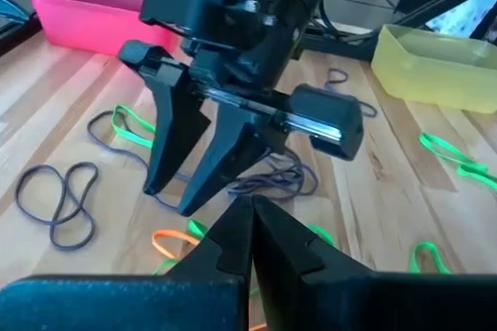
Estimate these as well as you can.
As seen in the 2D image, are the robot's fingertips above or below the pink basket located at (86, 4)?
In the 2D image, the robot's fingertips are below the pink basket located at (86, 4).
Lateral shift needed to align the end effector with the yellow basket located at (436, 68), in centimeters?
The lateral move that lines the hand up with the yellow basket located at (436, 68) is 27.3 centimetres to the right.
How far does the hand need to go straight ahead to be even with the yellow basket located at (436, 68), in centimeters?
For the fingertips to be even with the yellow basket located at (436, 68), the arm must advance 34.4 centimetres.
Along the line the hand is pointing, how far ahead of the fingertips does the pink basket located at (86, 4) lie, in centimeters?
The remaining forward travel before the fingers are even with the pink basket located at (86, 4) is 34.0 centimetres.
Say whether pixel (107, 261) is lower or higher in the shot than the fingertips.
Pixel (107, 261) is lower in the shot.
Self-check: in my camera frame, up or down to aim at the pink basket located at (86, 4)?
Going by the hand-eye camera, the hand must shift toward the pink basket located at (86, 4) up.
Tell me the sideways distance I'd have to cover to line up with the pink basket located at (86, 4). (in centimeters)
Compared with the fingertips, the pink basket located at (86, 4) sits off to the side by 18.3 centimetres to the left.
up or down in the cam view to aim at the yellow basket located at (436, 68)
To aim directly at the yellow basket located at (436, 68), the end effector must shift, in its own camera frame, up.
